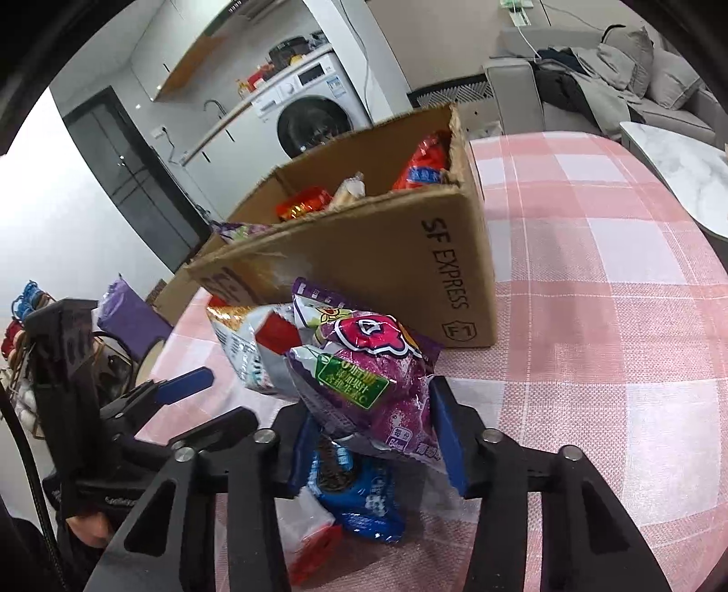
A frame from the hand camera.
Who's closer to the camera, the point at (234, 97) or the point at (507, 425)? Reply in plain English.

Depth-wise, of the point at (234, 97) and the point at (507, 425), the nearer is the point at (507, 425).

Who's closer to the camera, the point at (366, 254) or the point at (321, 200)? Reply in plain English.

Depth-wise, of the point at (366, 254) and the point at (321, 200), the nearer is the point at (366, 254).

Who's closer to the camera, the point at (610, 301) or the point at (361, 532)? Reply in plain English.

Depth-wise, of the point at (610, 301) and the point at (361, 532), the nearer is the point at (361, 532).

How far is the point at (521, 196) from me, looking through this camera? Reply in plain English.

The camera sees the point at (521, 196) at a depth of 0.278 metres.

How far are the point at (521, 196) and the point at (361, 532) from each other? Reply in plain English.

The distance separating the point at (521, 196) and the point at (361, 532) is roughly 0.355 metres.

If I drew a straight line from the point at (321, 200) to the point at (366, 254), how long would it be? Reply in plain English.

In the real scene, the point at (321, 200) and the point at (366, 254) are separated by 0.179 metres, point to point.

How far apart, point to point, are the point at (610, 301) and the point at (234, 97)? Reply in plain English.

A string stretched from the point at (610, 301) to the point at (234, 97) would measure 3.690 metres.

